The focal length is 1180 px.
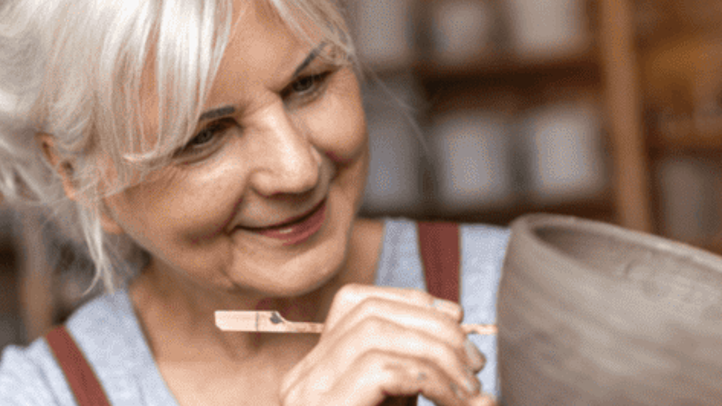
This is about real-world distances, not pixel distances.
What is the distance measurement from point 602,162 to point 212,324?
2.45m

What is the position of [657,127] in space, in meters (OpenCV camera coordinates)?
(0.88, -0.22, 3.59)

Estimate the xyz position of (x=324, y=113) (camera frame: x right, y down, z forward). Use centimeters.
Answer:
(-3, -7, 95)

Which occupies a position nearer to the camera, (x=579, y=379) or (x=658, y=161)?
(x=579, y=379)

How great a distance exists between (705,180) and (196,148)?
2840 millimetres

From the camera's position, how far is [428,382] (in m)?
0.65

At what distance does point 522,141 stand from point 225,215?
2.49 meters

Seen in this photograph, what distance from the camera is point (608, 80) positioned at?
337 centimetres

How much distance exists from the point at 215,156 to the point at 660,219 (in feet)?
9.20

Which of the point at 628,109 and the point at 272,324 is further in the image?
the point at 628,109

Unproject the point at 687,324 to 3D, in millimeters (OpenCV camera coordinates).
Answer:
(146, 55, 537)

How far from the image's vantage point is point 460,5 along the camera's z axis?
133 inches

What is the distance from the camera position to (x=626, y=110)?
3.34m

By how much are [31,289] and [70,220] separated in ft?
7.31

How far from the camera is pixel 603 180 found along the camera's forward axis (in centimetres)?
336

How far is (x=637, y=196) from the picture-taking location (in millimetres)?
3324

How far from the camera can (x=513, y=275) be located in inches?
24.0

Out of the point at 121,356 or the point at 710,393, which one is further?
the point at 121,356

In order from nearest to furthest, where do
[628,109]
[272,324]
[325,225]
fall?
[272,324]
[325,225]
[628,109]

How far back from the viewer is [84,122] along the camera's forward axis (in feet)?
3.13

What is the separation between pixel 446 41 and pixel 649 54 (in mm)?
1163

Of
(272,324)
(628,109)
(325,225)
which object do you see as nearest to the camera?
(272,324)

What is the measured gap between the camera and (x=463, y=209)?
3329mm
